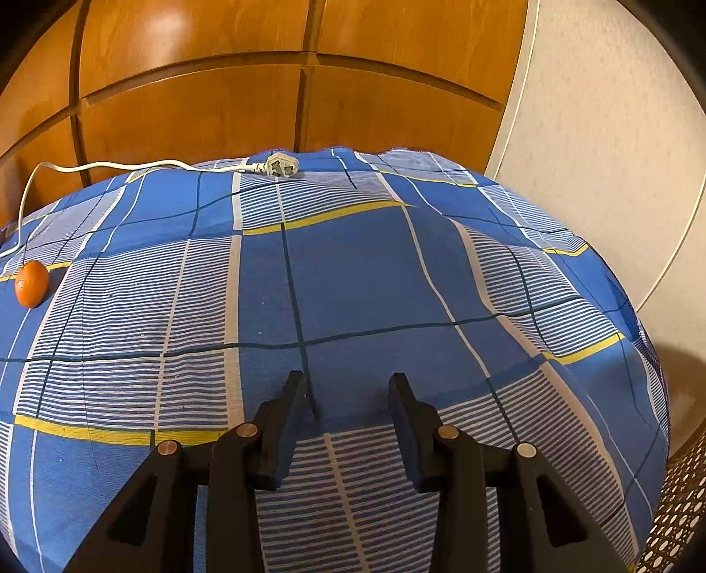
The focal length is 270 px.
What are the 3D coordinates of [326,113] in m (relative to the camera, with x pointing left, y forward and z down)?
(0.031, 0.325, -0.286)

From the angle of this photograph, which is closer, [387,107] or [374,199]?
[374,199]

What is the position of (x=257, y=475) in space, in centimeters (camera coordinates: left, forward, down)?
(2.4, 6.0, 4.5)

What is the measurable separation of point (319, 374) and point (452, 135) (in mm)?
484

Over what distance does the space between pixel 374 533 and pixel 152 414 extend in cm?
10.6

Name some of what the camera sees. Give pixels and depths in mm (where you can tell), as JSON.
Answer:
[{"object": "plug", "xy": [278, 166], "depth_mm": 256}, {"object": "small orange", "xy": [31, 283]}]

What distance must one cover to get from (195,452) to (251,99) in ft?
1.330

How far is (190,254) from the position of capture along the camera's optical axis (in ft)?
0.557

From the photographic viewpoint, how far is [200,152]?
0.309 meters

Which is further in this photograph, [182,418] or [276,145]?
[276,145]

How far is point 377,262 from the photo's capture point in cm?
18.3

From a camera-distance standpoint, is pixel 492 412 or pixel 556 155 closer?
pixel 492 412

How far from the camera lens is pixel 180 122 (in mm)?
263

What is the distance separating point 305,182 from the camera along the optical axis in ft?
0.692

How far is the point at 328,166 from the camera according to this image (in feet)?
1.029

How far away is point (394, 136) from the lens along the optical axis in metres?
0.379

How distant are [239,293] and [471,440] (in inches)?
5.44

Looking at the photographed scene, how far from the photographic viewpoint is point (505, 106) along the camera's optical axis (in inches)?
14.11
